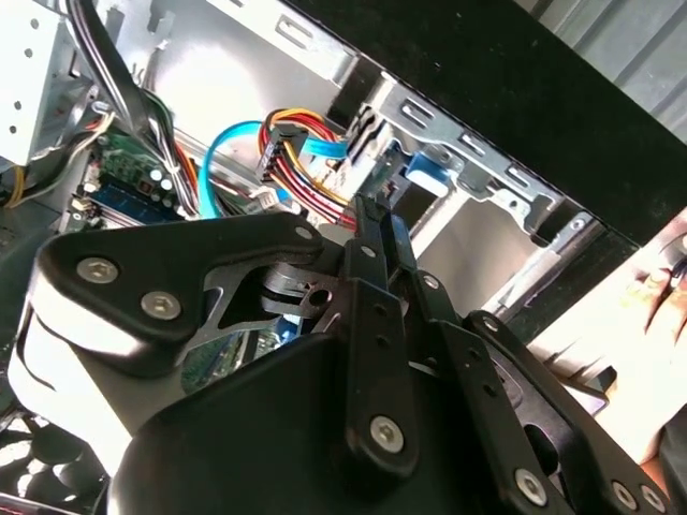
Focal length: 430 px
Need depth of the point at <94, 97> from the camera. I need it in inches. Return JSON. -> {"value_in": 10.1}
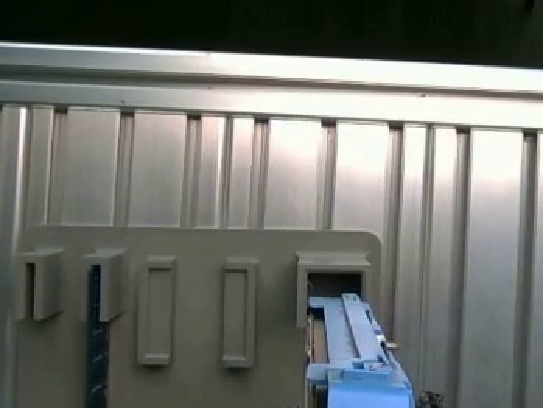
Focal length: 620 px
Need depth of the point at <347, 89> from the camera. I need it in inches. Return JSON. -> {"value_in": 14.0}
